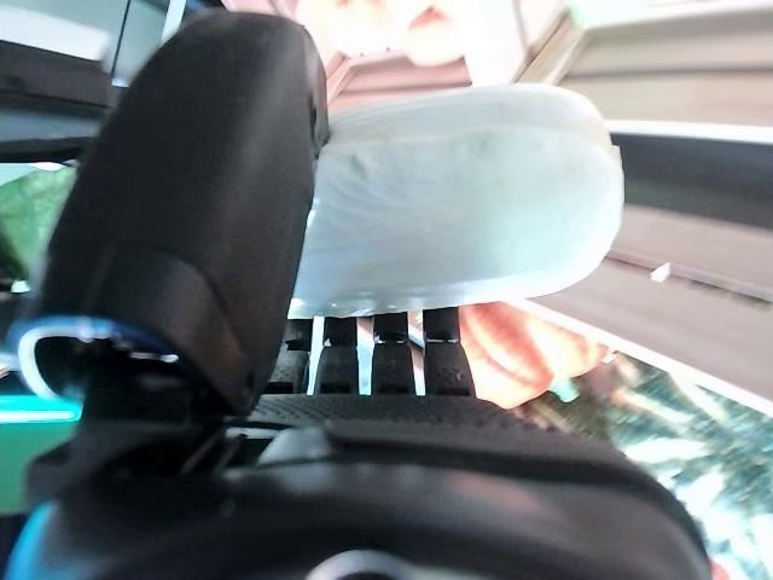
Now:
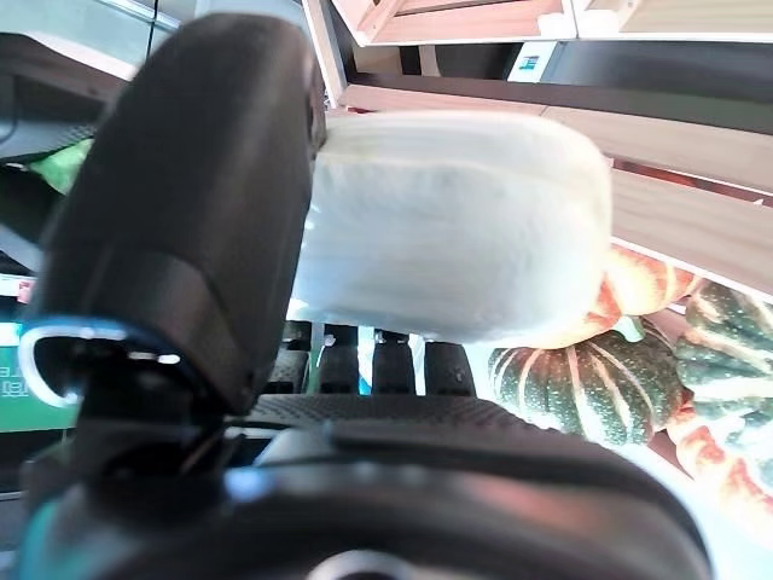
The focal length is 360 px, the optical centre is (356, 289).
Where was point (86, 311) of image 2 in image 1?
on the gripper
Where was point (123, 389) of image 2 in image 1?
on the gripper
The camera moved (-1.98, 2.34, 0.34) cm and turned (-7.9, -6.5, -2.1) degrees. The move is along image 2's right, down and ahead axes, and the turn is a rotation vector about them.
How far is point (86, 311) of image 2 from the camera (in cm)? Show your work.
Same point in image 1: it moves with the camera, so can't triangulate
Depth: about 4.3 cm
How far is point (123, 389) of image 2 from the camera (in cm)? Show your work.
Same point in image 1: it moves with the camera, so can't triangulate
Depth: about 4.8 cm
